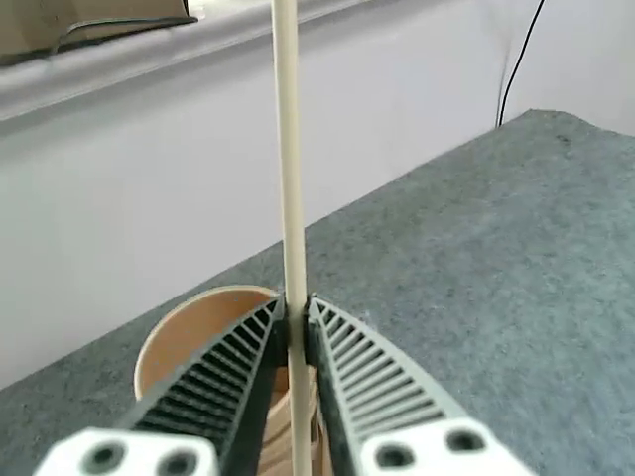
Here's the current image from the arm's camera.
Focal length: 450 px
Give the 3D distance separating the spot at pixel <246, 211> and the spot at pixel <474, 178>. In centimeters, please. 30.4cm.
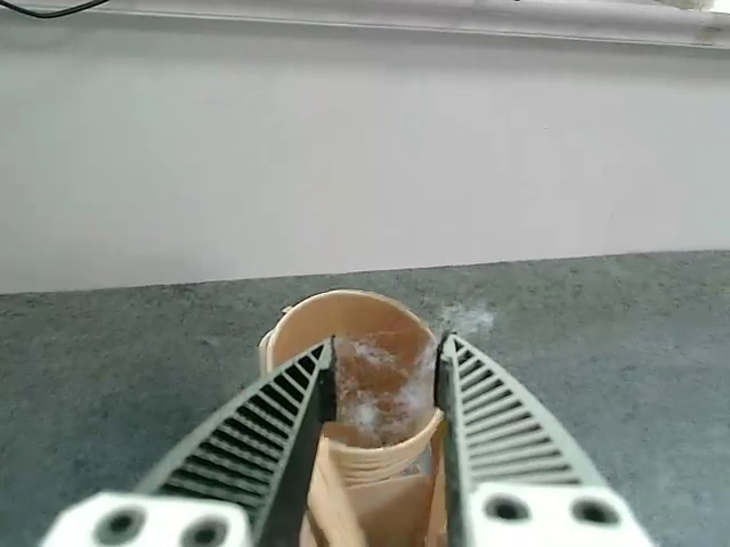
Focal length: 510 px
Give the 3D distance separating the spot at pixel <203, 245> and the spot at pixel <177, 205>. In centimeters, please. 4.6cm.
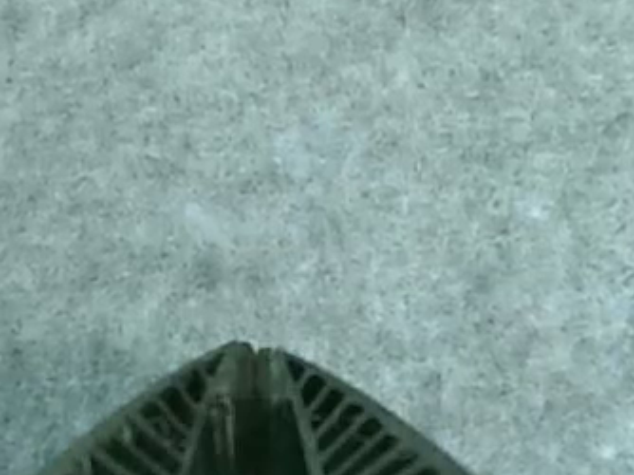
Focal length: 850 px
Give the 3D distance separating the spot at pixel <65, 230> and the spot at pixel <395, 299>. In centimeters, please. 7.2cm.
